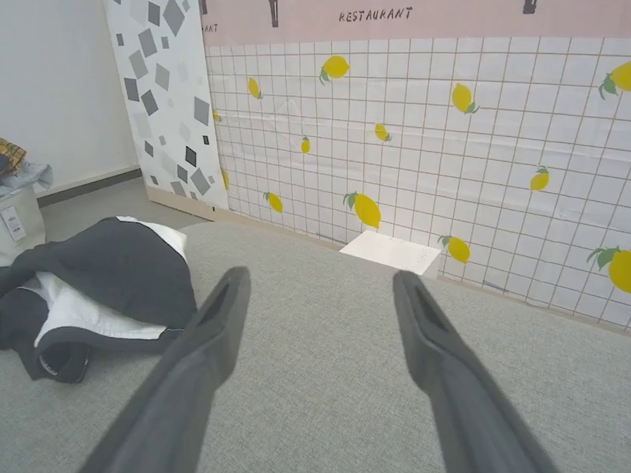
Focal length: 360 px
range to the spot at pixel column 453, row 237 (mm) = 907
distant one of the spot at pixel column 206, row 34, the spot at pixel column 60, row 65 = spot at pixel column 60, row 65
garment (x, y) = column 88, row 291
